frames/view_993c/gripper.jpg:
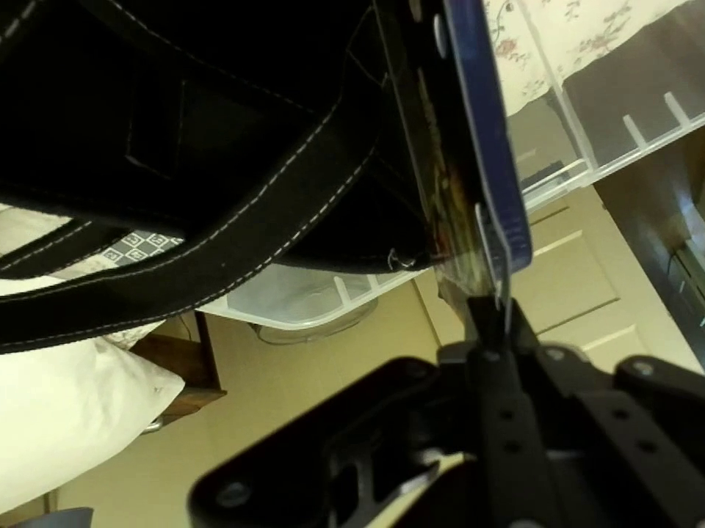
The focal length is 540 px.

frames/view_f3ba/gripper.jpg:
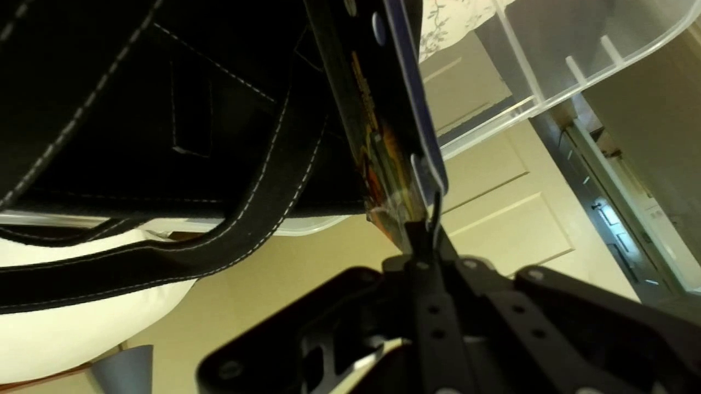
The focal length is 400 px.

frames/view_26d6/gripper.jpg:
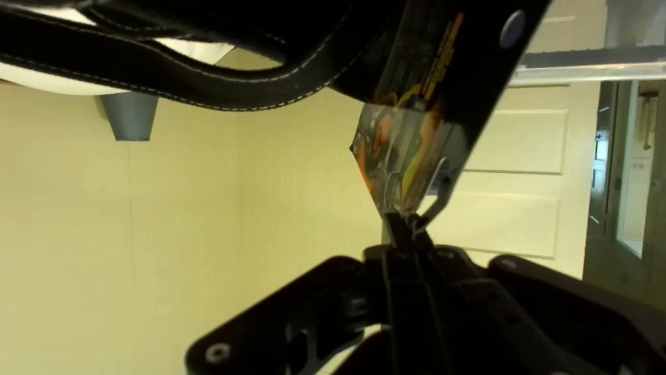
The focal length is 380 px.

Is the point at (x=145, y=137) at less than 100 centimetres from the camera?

no

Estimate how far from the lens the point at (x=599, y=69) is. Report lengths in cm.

31

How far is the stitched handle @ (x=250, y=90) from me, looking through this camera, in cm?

21

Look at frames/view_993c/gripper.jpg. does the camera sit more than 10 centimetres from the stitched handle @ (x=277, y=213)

yes

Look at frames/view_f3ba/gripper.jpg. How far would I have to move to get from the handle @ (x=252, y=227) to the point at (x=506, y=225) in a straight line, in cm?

152

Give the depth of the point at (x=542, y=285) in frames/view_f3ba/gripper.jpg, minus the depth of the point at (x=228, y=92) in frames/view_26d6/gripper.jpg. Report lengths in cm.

-10

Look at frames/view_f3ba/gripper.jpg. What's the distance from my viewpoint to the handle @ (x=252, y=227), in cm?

22

